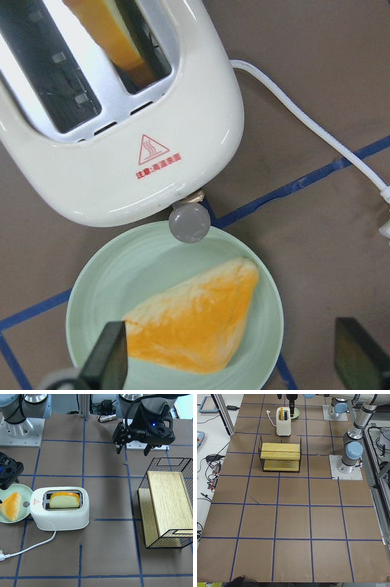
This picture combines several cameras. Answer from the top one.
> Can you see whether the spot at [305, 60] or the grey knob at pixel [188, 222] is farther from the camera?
spot at [305, 60]
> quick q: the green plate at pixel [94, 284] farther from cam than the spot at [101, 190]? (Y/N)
Y
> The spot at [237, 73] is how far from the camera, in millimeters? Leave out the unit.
342
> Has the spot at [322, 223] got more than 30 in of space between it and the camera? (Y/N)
N
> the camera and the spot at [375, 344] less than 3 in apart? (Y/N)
N
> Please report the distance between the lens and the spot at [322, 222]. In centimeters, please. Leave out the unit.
35.7
